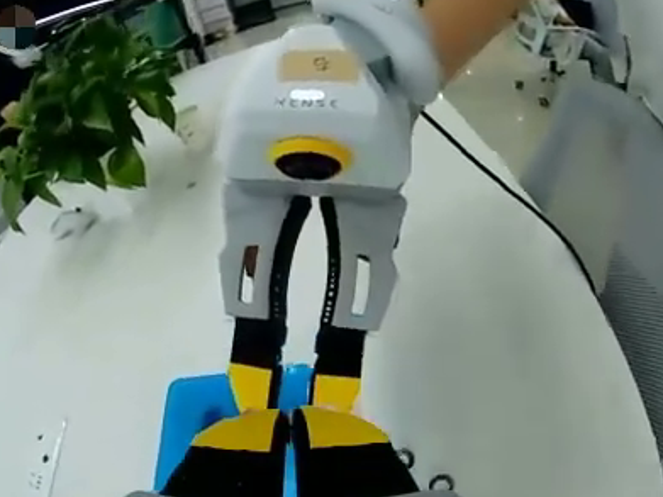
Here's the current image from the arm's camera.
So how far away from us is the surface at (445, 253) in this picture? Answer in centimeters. 36.1
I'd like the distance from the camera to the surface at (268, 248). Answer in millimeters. 162
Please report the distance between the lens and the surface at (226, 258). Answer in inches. 6.4
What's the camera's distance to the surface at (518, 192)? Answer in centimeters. 40.0
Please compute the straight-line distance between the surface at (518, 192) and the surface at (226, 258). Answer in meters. 0.376
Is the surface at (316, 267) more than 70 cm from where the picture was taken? no
